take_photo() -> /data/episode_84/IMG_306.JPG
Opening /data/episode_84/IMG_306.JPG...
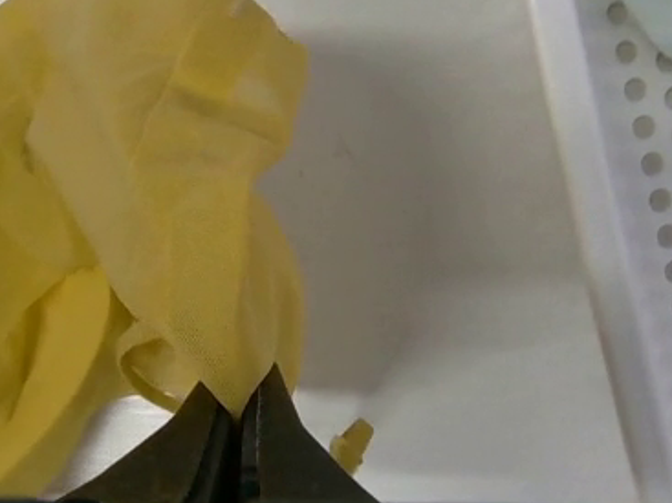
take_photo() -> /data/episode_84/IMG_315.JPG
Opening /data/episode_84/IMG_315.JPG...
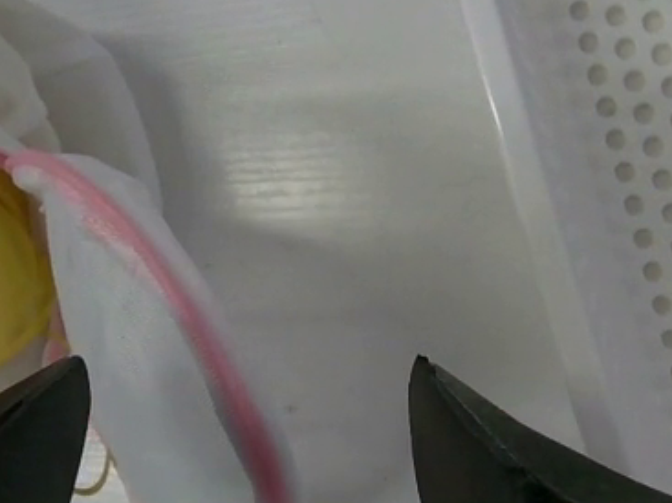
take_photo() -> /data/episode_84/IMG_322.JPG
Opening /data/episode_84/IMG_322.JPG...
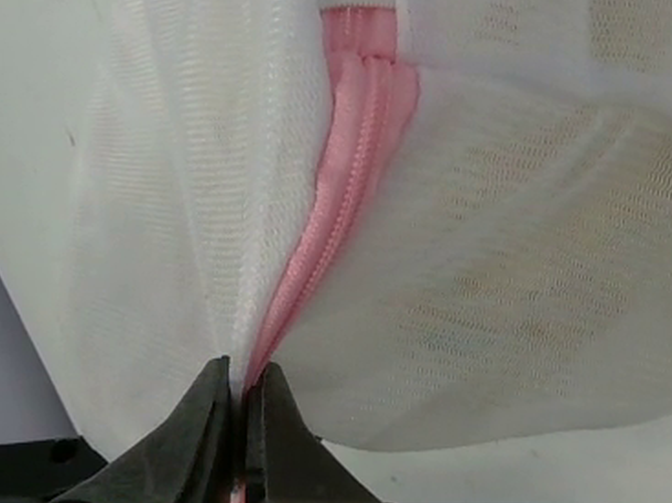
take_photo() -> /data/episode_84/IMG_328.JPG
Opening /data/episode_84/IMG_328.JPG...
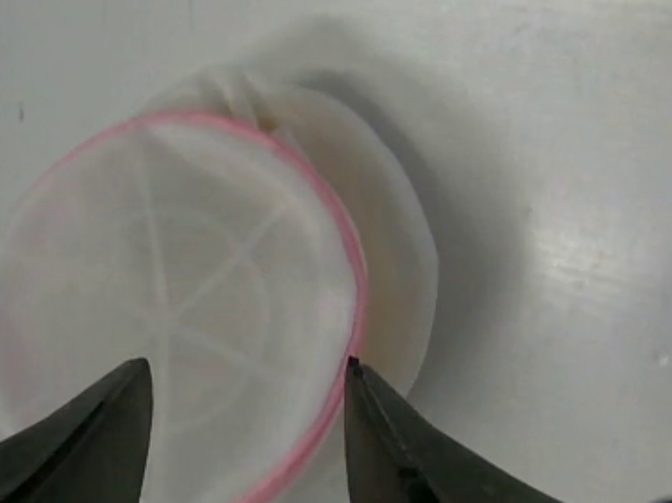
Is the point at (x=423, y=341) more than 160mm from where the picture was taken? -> yes
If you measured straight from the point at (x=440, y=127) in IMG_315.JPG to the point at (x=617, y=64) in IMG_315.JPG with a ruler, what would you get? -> 64mm
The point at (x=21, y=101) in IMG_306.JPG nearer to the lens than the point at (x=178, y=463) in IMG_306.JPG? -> no
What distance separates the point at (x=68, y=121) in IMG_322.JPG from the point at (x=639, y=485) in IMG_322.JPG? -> 413mm
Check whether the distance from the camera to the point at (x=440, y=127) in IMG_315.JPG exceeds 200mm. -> yes
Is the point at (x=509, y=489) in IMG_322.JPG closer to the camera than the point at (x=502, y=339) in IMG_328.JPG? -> no
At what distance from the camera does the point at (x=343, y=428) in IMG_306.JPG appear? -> 264mm
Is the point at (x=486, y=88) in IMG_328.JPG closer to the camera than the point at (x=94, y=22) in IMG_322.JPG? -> yes
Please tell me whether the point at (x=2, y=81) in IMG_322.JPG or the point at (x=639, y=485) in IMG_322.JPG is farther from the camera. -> the point at (x=2, y=81) in IMG_322.JPG
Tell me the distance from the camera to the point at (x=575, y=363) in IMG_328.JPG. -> 286mm
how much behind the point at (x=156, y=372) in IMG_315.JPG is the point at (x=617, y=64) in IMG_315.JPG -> 97mm
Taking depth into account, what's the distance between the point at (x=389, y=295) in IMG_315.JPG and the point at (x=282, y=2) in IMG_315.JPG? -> 126mm
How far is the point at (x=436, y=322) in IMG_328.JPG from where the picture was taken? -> 315mm
